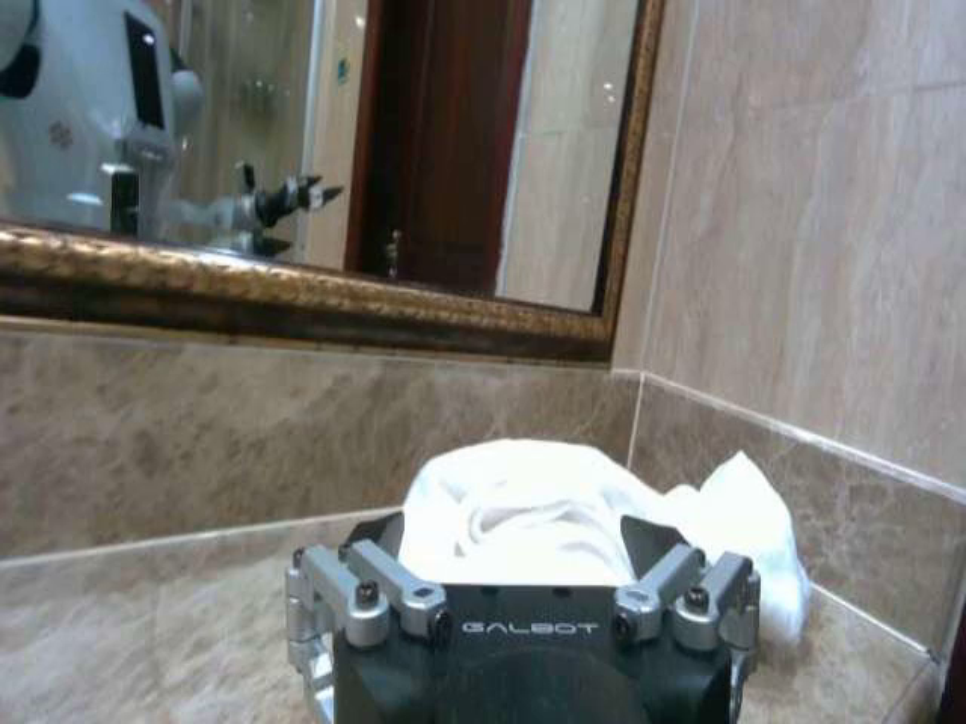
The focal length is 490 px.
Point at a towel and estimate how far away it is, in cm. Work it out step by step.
Pixel: (589, 513)
Endpoints: (410, 484), (798, 554)
Span in the image = √((798 − 410)² + (554 − 484)²) = 394 px
True span ≈ 33.1 cm
Distance from the camera = focal length × true span ÷ span in the image = 490 × 33.1 ÷ 394 = 41.2 cm
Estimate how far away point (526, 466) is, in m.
0.404
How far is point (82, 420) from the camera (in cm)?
34.4
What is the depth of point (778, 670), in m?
0.395
